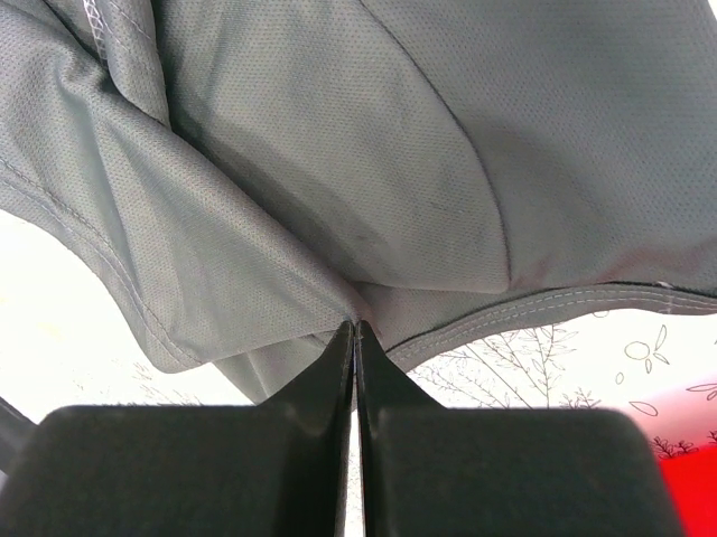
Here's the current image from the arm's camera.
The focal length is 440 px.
The spot at [328, 405] sits eight centimetres from the camera.
The grey t-shirt @ [336, 145] appears at a camera distance of fifteen centimetres.
The distance between the lens and the spot at [140, 243] is sixteen centimetres.
Going straight from the spot at [264, 36] to the grey t-shirt @ [336, 145] covers four centimetres.
Between the spot at [297, 340] and the spot at [318, 271], the lens is nearest to the spot at [318, 271].
The camera is separated from the spot at [264, 36] by thirteen centimetres.
Looking through the camera, the spot at [543, 350] is about seventeen centimetres away.
